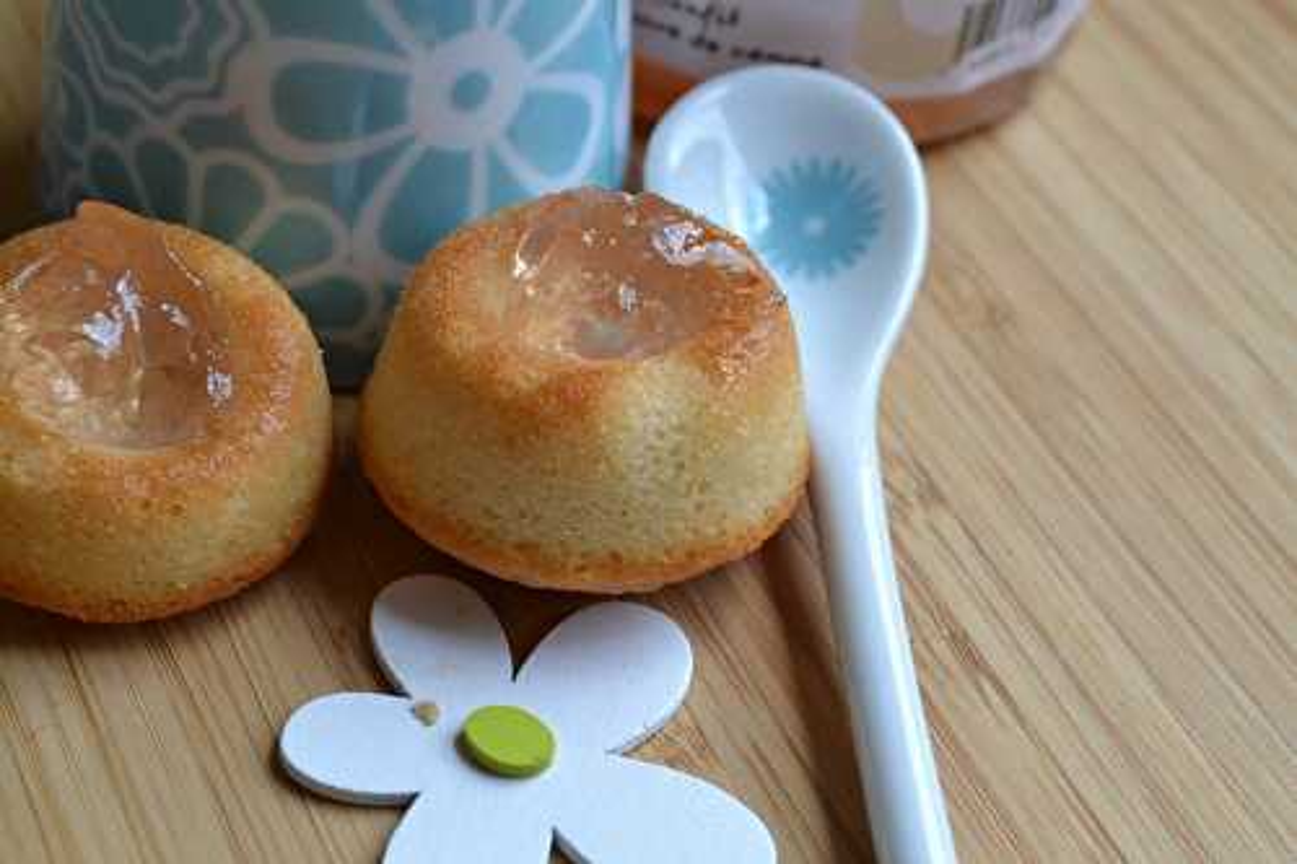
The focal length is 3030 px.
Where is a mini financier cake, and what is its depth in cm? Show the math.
Pixel: (590, 398)
Edge pixels: (367, 398), (797, 393)
Span in pixels = √((797 - 367)² + (398 - 393)²) = 430 px
Physical span ≈ 4.2 cm
Distance from the camera = focal length · physical span / span in pixels = 3030 · 4.2 / 430 = 29.6 cm
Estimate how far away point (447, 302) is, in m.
0.297
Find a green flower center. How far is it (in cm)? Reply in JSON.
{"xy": [509, 740], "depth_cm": 29.0}
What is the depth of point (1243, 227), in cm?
35.8
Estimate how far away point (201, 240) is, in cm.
30.5
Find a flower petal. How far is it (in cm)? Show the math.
Pixel: (608, 675)
Edge pixels: (525, 701), (688, 649)
Span in pixels = √((688 - 525)² + (701 - 649)²) = 171 px
Physical span ≈ 1.7 cm
Distance from the camera = focal length · physical span / span in pixels = 3030 · 1.7 / 171 = 30.1 cm
